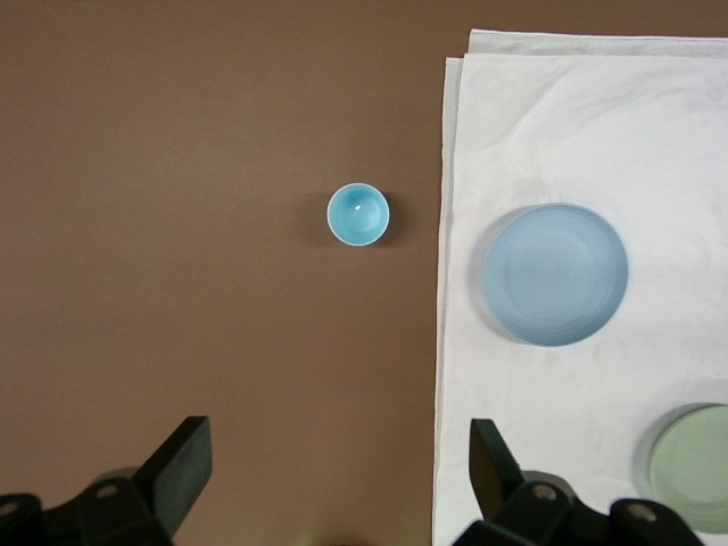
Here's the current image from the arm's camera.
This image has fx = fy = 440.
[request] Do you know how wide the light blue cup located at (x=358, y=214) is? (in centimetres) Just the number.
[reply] 8.3
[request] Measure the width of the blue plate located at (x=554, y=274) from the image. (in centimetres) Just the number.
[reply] 19.6
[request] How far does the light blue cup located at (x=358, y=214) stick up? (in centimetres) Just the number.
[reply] 2.8
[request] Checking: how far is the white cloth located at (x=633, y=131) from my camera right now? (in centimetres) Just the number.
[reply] 58.3
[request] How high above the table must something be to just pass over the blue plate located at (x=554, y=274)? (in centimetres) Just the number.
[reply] 1.8
